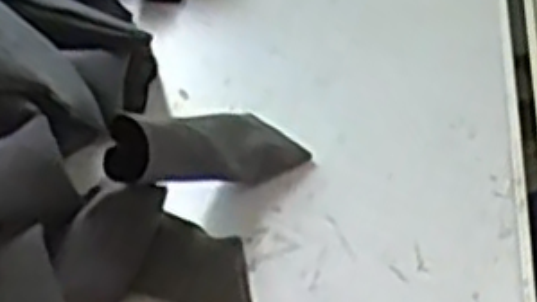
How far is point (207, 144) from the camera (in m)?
0.488
